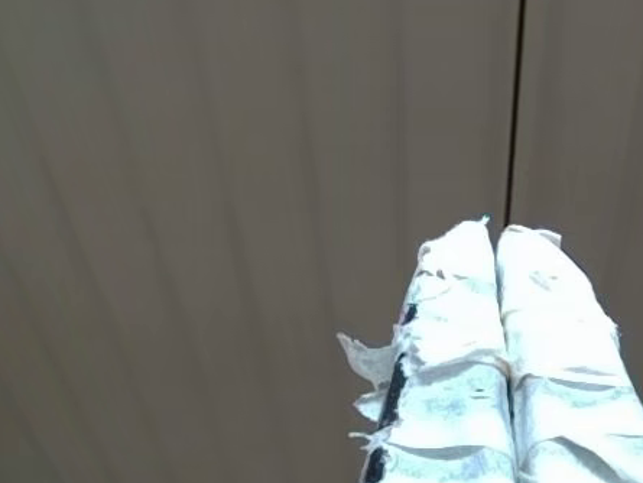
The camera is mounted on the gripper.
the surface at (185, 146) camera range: 18.9 in
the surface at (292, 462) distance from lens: 27.2 in
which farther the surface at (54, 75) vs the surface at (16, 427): The surface at (16, 427)
